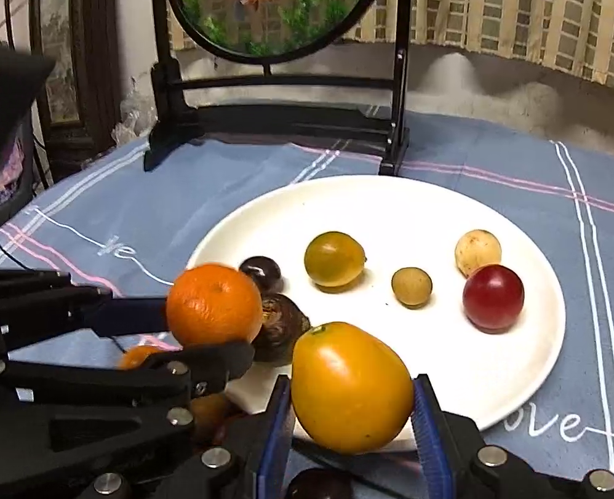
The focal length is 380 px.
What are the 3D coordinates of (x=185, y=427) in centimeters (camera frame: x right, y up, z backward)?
(-3.3, -4.6, -8.8)

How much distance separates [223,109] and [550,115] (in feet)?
2.82

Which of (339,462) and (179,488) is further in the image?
(339,462)

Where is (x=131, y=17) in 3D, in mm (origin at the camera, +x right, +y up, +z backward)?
(-756, 976, -1239)

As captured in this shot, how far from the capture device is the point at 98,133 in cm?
137.5

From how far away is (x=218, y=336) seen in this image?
15.3 centimetres

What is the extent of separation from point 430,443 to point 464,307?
0.17 metres

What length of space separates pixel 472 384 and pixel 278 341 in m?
0.11

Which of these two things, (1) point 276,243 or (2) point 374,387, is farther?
(1) point 276,243

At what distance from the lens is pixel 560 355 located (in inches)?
7.76

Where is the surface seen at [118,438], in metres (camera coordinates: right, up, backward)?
(-0.046, -0.042, -0.073)

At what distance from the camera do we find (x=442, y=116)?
565 millimetres

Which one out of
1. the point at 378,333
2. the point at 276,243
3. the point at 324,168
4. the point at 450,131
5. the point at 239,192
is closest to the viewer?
the point at 378,333

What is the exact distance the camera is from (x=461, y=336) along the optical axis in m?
0.22

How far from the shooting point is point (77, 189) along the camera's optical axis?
46.3 cm

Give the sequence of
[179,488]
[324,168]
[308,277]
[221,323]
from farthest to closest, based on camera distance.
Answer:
[324,168] > [308,277] > [221,323] > [179,488]

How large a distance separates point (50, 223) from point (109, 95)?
1.26 meters

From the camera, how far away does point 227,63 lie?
47.71 inches

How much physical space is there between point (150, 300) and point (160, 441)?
9.5 cm

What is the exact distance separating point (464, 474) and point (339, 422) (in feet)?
0.13

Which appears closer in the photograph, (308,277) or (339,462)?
(339,462)

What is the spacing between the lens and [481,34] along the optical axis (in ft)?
2.45

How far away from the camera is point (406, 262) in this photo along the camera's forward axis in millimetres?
288
